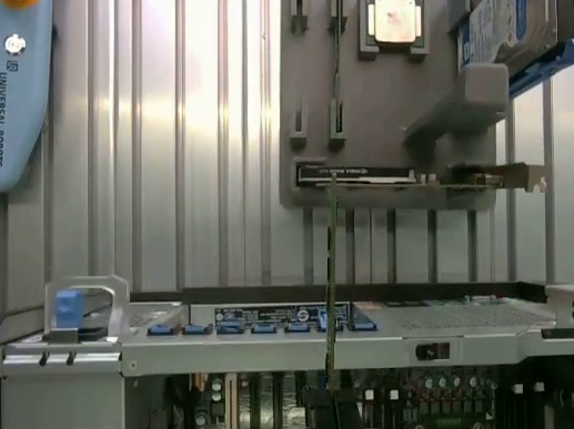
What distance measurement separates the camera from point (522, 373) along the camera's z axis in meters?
0.386

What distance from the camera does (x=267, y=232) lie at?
413 mm

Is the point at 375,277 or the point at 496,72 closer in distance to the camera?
the point at 496,72

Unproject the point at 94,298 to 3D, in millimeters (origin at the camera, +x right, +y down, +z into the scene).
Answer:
(-122, 54, 279)

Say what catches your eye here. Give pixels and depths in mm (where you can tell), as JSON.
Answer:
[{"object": "ram", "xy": [333, 278]}, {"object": "teach pendant", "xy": [0, 80], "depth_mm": 383}]

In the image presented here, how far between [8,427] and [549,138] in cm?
49.4

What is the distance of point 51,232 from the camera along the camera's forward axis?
40.8 centimetres

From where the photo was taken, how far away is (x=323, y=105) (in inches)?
16.20

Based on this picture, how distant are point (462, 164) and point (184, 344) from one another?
0.282m

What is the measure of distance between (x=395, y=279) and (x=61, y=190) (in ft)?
1.057

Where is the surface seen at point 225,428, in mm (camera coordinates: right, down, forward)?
(-53, 186, 370)

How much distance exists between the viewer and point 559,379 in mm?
364

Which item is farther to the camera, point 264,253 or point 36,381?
point 264,253

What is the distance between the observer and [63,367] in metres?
0.237

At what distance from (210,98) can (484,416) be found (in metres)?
0.392

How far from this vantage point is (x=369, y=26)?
1.338 feet

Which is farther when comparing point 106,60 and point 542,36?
point 106,60

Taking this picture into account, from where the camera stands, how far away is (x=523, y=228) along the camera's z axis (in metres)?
0.418
